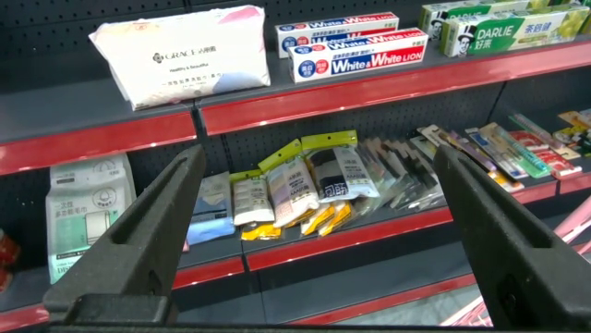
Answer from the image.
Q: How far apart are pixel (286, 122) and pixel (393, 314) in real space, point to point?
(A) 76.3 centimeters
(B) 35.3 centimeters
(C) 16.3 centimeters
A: A
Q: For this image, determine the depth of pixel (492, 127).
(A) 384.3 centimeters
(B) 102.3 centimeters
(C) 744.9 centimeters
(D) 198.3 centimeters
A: B
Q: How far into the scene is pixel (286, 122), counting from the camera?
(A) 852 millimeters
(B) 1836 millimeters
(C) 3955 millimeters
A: A
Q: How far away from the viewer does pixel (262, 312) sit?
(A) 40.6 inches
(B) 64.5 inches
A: A
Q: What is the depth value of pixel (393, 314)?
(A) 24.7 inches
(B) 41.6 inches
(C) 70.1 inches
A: B
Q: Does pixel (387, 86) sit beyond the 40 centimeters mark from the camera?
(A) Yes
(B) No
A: A
